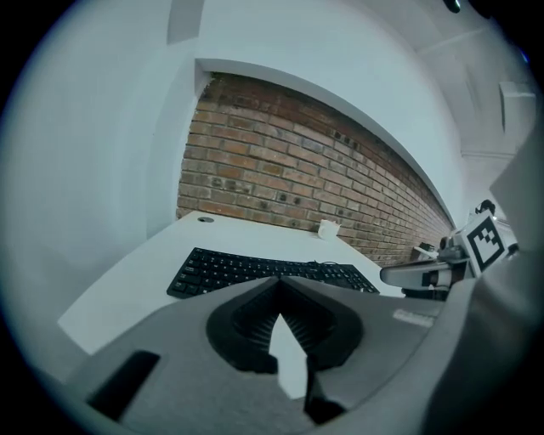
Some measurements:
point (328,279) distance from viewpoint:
26.6 centimeters
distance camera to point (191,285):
16.8 centimeters
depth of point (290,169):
59.6 centimeters
